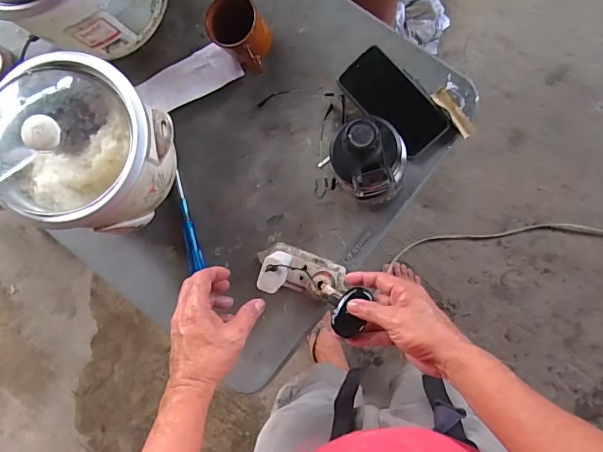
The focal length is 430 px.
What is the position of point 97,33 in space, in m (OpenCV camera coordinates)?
(-0.299, -0.283, 0.641)

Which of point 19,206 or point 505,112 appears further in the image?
point 505,112

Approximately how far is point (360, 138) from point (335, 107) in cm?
30.5

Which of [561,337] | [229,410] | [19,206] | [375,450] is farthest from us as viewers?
[229,410]

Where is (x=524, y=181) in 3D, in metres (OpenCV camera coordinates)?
(0.712, -0.143, 1.375)

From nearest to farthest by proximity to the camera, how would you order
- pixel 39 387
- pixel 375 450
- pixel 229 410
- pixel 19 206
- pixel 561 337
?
pixel 375 450, pixel 19 206, pixel 561 337, pixel 229 410, pixel 39 387

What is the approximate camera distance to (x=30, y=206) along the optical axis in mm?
573

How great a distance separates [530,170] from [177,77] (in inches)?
44.54

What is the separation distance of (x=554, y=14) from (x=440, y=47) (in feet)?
1.185

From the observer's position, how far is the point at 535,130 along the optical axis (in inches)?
56.65

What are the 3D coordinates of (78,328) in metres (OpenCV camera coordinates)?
(-0.798, 0.366, 1.569)

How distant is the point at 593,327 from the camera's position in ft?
4.390

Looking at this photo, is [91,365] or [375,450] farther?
[91,365]

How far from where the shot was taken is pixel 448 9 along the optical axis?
4.717 ft

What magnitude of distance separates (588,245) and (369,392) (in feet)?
2.700

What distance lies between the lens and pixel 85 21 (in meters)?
0.615

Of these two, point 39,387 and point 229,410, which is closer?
point 229,410

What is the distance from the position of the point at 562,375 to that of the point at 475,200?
0.605 metres

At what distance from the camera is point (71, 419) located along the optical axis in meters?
1.569

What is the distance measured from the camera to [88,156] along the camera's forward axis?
0.626 meters

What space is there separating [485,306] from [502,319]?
6.3 cm

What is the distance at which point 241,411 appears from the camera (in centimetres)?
146.5

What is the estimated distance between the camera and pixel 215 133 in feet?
2.409
